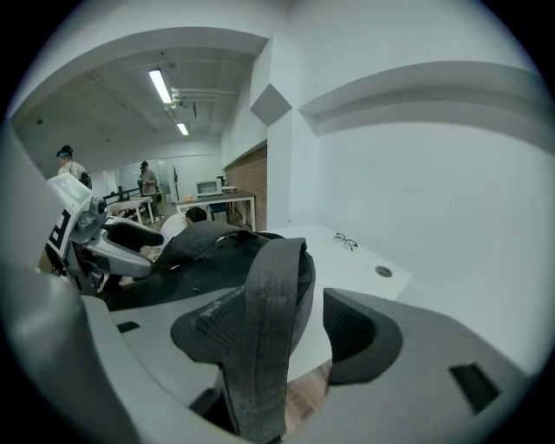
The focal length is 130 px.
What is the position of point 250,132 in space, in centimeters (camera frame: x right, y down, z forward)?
(-38.6, -131.5, 160.7)

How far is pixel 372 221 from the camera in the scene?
54.7 centimetres

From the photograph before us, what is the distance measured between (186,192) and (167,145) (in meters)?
2.19

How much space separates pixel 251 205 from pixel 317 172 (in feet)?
5.53

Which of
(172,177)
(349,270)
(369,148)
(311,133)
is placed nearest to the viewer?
(349,270)

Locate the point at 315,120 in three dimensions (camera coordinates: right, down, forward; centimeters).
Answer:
(25.1, -70.2, 72.0)

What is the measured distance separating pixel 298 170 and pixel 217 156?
18.663 ft

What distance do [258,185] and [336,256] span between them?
70.65 inches

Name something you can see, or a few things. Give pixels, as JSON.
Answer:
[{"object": "grey shoulder strap", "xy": [264, 304]}]

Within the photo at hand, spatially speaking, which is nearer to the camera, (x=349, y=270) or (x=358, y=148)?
(x=349, y=270)

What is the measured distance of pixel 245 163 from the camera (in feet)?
8.31

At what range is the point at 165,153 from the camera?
407.8 cm

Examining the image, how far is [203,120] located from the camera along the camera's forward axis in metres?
3.65

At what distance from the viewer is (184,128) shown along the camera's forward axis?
349.2 centimetres

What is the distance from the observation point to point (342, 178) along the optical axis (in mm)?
668

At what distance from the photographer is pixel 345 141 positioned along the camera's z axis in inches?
23.35

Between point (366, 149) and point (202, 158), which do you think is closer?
point (366, 149)

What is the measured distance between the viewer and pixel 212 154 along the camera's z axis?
4.94 m
